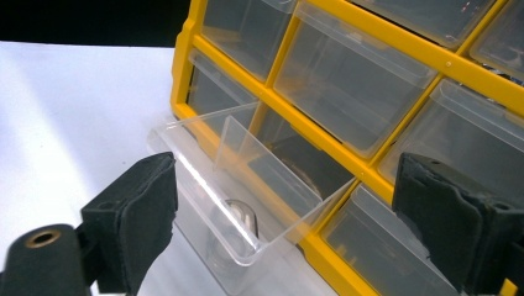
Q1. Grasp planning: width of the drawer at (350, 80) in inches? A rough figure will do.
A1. 4

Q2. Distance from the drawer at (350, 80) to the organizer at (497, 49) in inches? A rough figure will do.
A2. 3

